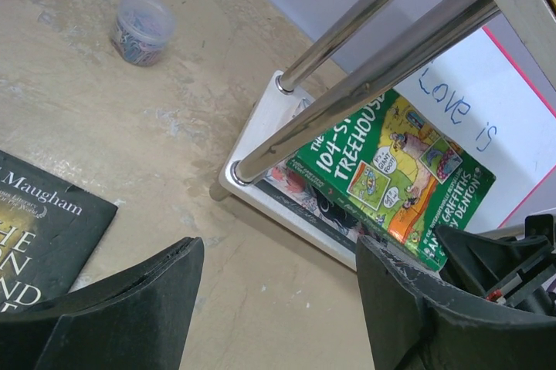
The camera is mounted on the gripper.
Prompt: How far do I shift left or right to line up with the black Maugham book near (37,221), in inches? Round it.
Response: 8 left

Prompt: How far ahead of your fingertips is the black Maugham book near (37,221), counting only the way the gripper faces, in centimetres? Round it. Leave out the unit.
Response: 8

